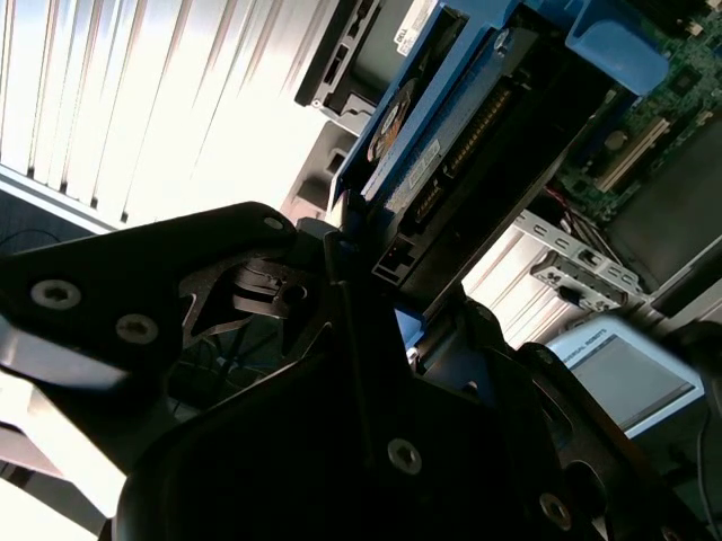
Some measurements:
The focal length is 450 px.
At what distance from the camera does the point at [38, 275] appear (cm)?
I'd say 6.9 cm.
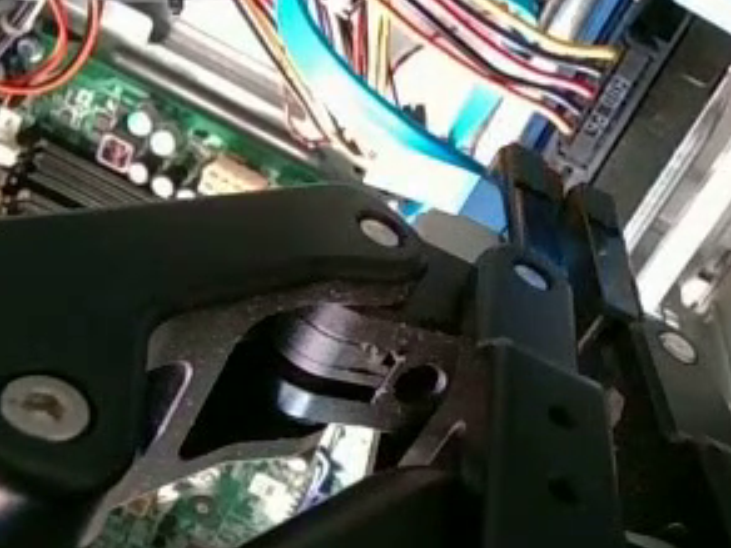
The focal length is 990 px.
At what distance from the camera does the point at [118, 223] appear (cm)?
I'd say 9.5 cm.
